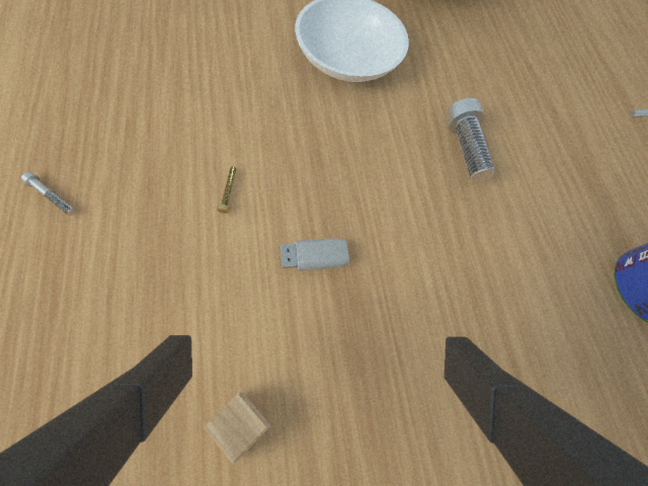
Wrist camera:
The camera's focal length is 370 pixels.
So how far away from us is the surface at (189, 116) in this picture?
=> ~25.4 cm
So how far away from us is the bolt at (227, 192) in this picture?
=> ~22.8 cm
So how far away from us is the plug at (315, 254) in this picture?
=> ~21.5 cm
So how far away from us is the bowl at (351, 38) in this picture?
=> ~29.6 cm
